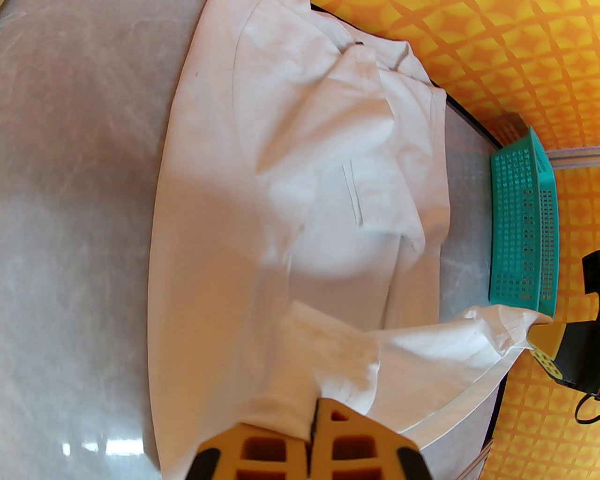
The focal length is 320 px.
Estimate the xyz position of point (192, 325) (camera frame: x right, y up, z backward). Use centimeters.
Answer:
(-7.1, -5.1, -19.6)

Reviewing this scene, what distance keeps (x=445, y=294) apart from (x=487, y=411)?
399 millimetres

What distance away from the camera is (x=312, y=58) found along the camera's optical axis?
0.25m

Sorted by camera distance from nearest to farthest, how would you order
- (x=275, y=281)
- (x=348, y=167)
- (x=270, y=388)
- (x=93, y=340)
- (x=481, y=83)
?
1. (x=270, y=388)
2. (x=93, y=340)
3. (x=275, y=281)
4. (x=348, y=167)
5. (x=481, y=83)

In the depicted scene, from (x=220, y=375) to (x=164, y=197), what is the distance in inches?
5.06

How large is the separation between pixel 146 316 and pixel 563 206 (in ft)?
2.64

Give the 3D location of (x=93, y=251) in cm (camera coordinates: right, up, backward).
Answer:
(-12.5, -0.1, -15.9)

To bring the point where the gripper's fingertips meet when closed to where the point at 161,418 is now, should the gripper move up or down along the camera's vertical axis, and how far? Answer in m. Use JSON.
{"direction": "down", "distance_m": 0.073}

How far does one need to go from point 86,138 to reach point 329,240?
0.20 meters

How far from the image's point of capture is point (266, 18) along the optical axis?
22.4 cm

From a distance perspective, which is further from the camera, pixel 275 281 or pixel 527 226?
pixel 527 226

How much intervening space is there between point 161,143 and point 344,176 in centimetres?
15.7

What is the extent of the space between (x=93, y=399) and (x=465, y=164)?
1.737 ft

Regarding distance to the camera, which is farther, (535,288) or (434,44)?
(535,288)

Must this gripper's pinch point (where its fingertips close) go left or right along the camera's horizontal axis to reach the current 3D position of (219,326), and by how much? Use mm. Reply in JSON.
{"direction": "left", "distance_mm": 50}

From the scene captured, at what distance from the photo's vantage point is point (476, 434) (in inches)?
19.66

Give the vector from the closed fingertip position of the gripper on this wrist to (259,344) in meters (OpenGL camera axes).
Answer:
(-0.025, -0.026, -0.133)

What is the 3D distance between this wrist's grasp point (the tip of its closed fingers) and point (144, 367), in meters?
0.13

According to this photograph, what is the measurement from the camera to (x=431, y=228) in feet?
1.17

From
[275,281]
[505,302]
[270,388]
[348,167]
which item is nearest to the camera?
[270,388]

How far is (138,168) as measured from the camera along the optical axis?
0.17 metres

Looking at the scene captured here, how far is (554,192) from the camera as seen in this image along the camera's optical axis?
518 mm

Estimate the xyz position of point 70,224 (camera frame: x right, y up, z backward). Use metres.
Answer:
(-0.139, 0.015, -0.149)

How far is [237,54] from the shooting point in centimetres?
21.2

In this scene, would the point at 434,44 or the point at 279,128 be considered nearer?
the point at 279,128

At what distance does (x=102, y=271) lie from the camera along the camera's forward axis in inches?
6.38

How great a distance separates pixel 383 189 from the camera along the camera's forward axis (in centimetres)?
29.0
